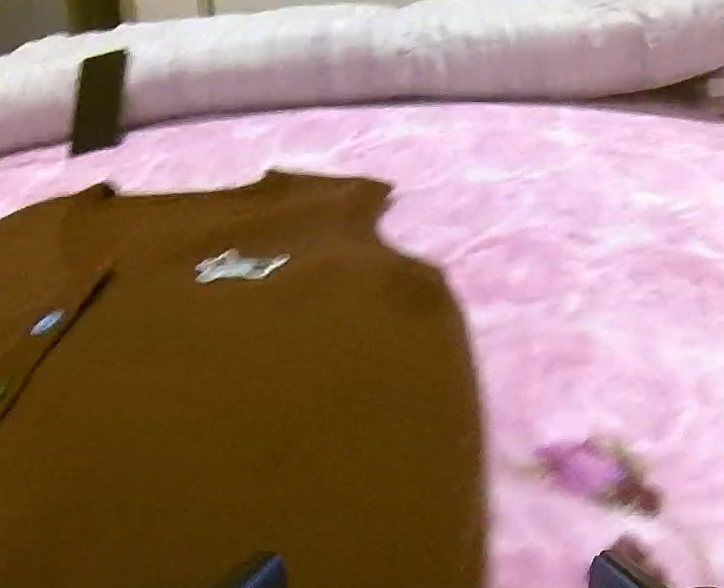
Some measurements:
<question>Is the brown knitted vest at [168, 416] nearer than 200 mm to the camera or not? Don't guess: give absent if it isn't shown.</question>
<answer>No.</answer>
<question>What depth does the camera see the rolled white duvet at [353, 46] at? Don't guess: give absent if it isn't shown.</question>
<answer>799 mm.</answer>
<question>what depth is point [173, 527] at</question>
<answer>212 mm.</answer>
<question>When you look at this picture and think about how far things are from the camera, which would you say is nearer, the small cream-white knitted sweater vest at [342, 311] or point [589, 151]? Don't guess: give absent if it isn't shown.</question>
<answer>absent</answer>
